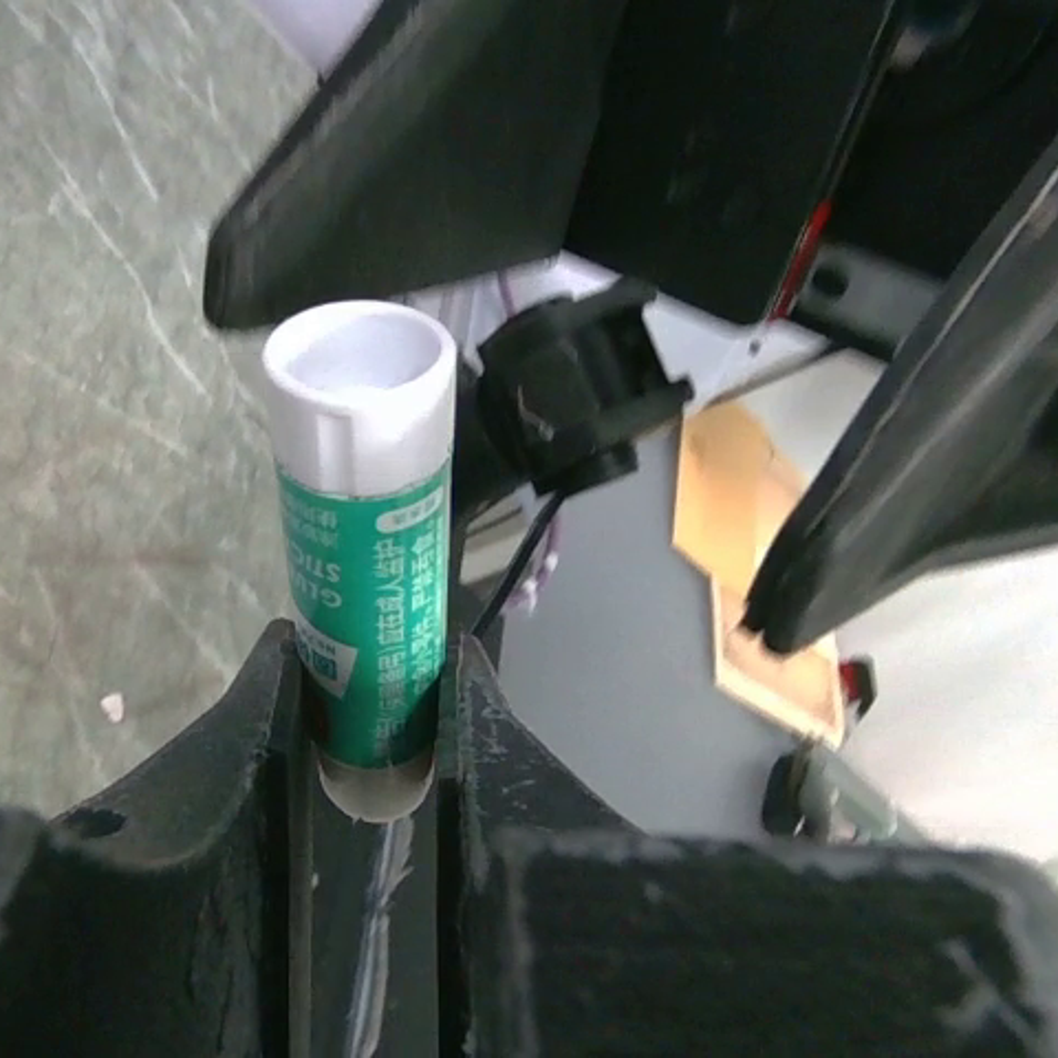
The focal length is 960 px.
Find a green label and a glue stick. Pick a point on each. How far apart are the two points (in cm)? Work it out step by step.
Green label: pixel (369, 545), depth ≈ 10.0 cm
Glue stick: pixel (362, 353), depth ≈ 9.3 cm
Difference across the image ≈ 1.9 cm
Depth difference = 10.0 − 9.3 = 0.7 cm
Distance = √(difference across the image² + depth difference²) = √(1.9² + 0.7²) = 2.0 cm
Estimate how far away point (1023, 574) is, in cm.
132.6
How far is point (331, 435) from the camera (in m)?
0.090
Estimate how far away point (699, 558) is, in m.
0.765
